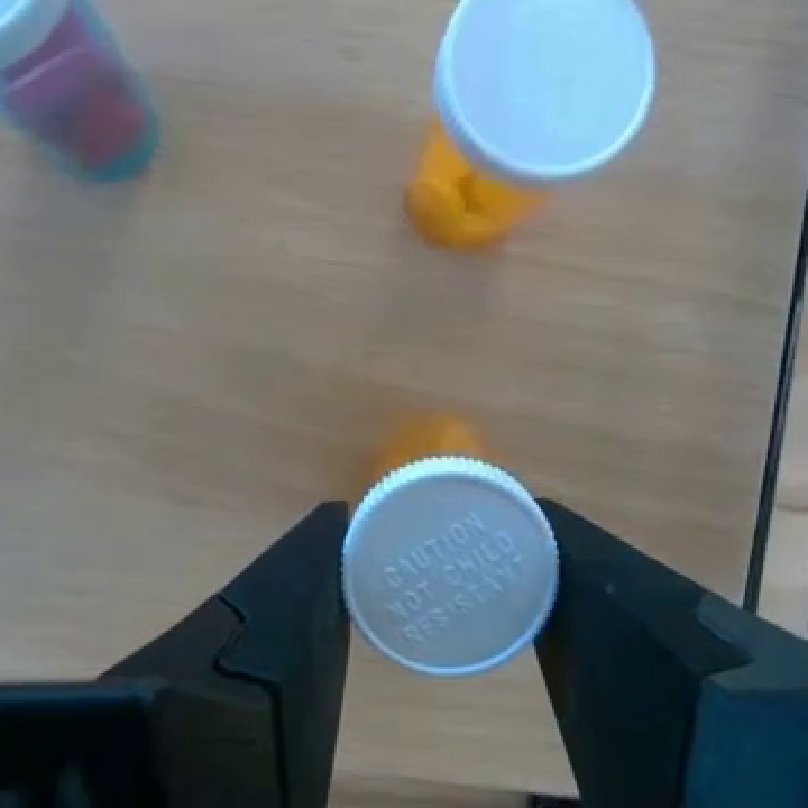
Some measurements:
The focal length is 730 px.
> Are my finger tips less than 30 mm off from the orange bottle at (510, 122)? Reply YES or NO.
NO
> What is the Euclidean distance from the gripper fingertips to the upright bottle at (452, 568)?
2.0 cm
